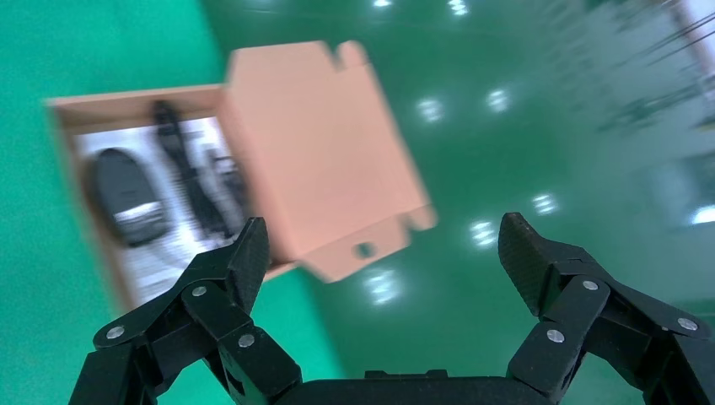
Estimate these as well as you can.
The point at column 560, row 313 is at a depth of 87 millimeters.
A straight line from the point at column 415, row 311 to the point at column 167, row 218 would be 376 millimeters long.
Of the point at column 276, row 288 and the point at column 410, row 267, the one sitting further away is the point at column 410, row 267.
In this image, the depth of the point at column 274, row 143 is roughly 463 millimeters.
